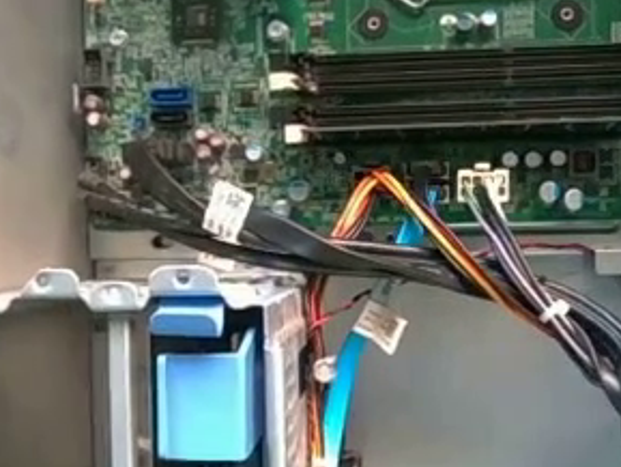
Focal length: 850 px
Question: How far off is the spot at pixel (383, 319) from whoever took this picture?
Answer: 304 mm.

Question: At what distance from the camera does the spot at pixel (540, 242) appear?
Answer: 345 mm.

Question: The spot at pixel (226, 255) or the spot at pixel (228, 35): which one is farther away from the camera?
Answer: The spot at pixel (228, 35).

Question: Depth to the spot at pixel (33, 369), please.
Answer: 304 mm.

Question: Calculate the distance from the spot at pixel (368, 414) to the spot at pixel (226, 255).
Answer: 113 mm.

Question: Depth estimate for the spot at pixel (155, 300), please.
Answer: 210 mm.

